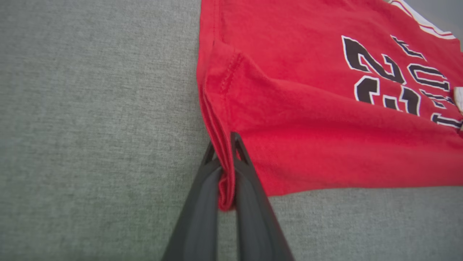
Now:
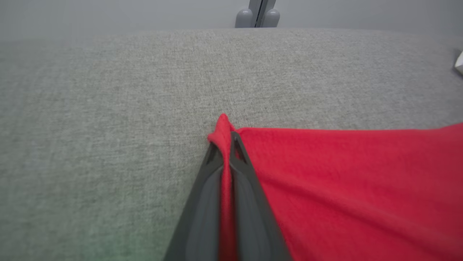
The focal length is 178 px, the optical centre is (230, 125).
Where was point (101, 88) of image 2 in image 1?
out of view
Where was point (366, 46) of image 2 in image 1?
out of view
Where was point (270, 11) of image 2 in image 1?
out of view
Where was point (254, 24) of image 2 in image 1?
out of view
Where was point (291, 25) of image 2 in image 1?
out of view
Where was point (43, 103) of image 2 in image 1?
out of view
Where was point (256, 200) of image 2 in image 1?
on the gripper
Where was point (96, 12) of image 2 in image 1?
out of view
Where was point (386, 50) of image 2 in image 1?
out of view
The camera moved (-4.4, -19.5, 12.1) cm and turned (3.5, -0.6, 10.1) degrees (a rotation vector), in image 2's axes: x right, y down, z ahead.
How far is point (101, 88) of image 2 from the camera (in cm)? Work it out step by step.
Match in image 1: out of view, so can't triangulate
Estimated depth ≈ 11.5 cm
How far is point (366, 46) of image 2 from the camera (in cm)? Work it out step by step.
Match in image 1: out of view, so can't triangulate
Estimated depth ≈ 17.7 cm
